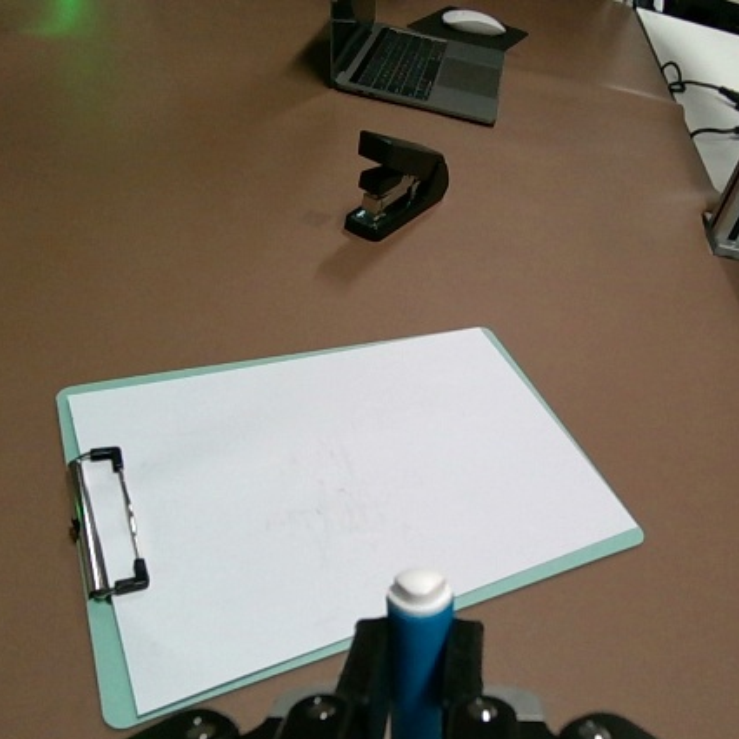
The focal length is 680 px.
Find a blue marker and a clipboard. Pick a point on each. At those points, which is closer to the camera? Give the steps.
Blue marker: at (421, 600), depth ≈ 14.5 cm
Clipboard: at (421, 372), depth ≈ 49.4 cm
Comparison: 14.5 < 49.4
Closer: blue marker
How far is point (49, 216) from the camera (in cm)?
53.7
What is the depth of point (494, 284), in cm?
60.4
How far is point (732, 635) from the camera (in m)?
0.390
